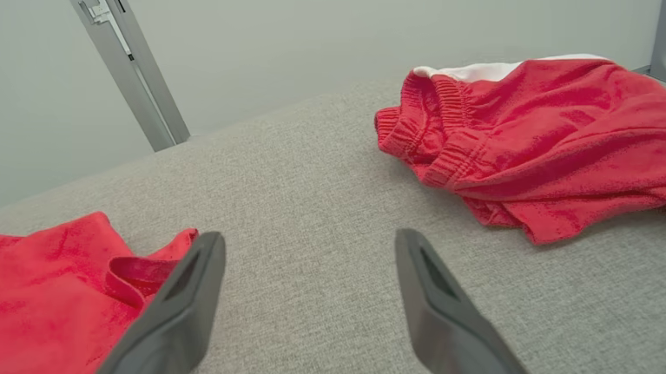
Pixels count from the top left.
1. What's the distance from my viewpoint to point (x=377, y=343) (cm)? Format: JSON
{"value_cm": 19.0}
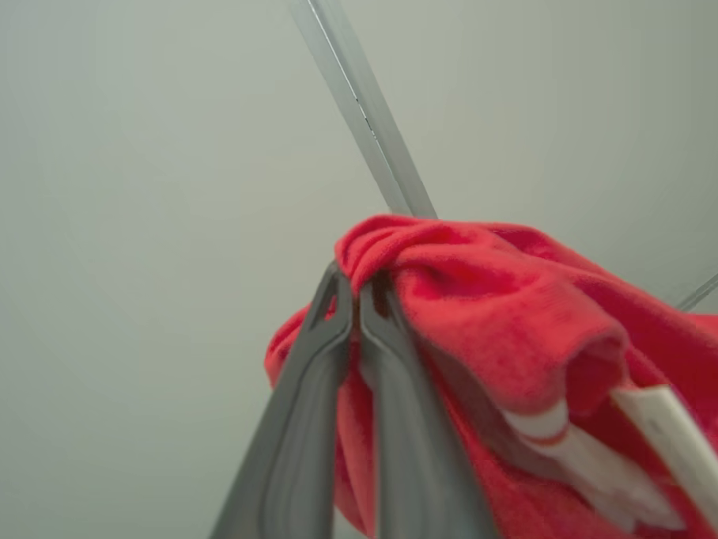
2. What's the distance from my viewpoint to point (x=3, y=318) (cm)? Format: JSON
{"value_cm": 49.4}
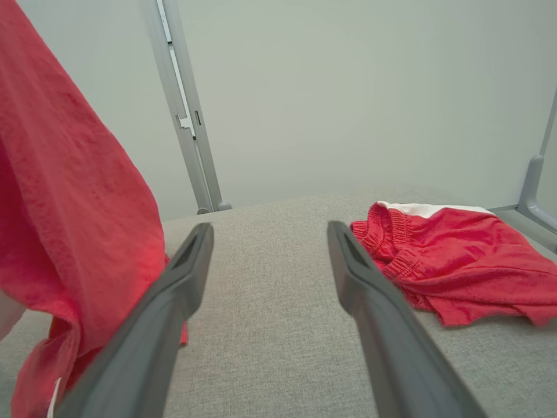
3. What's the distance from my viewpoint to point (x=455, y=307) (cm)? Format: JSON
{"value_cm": 24.4}
